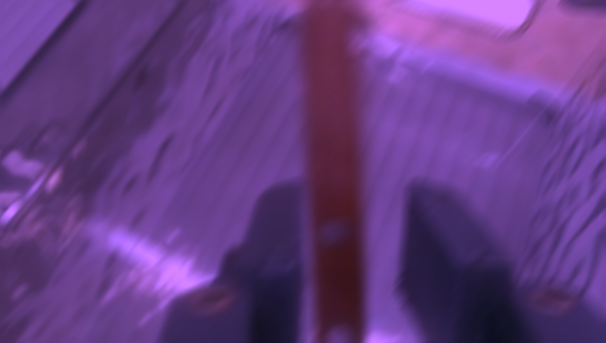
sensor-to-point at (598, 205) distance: 16 cm
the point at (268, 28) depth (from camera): 25 cm
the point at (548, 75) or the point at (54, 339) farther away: The point at (548, 75)
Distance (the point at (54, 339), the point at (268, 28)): 17 cm
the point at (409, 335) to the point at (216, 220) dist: 9 cm
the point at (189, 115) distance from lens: 20 cm
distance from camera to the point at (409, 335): 19 cm
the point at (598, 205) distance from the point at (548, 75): 10 cm
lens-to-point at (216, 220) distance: 21 cm
